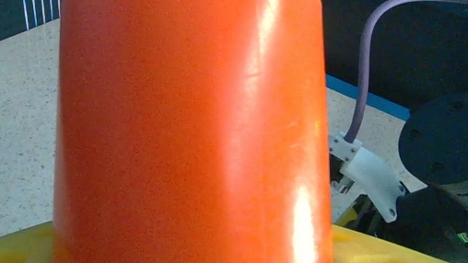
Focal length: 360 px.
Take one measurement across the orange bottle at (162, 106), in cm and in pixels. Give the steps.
Physical span ≈ 4.4 cm
Edge pixels: (59, 106), (326, 106)
Span in pixels = 326 − 59 = 267 px
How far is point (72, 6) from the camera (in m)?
0.058
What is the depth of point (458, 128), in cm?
20.2
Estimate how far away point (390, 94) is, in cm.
64.3
